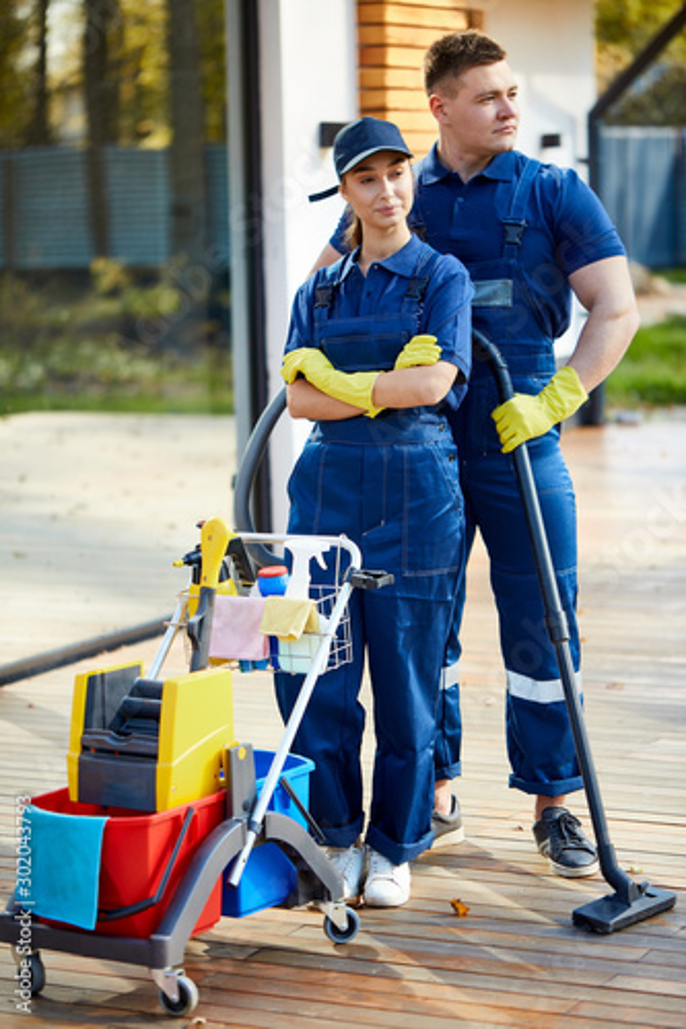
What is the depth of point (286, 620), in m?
5.887
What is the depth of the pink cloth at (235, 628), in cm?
603.5
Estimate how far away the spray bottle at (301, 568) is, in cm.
603.5
